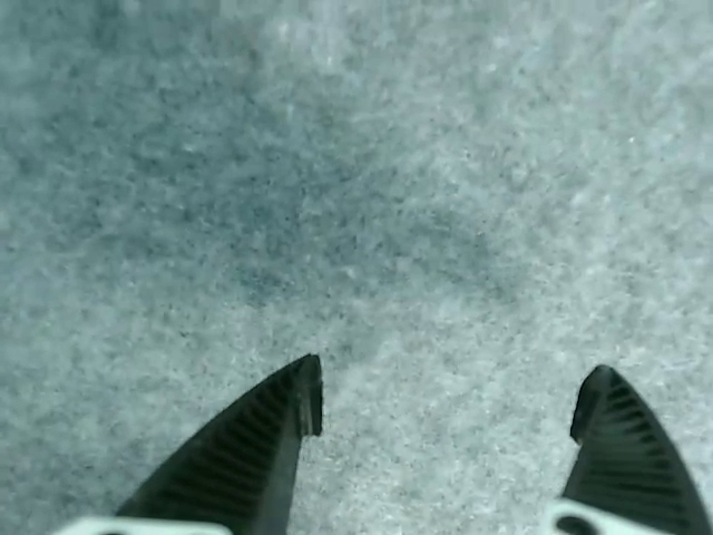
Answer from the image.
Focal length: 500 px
Which is farther away in this picture, the spot at pixel (x=557, y=303) or the spot at pixel (x=212, y=502)?

the spot at pixel (x=557, y=303)

Which is nearer to us in this shot, the spot at pixel (x=462, y=430) or the spot at pixel (x=269, y=66)?

the spot at pixel (x=269, y=66)

What's the as-the-crow-flies distance from the spot at pixel (x=269, y=66) to the spot at pixel (x=462, y=430)? In m, please.

around 0.118 m

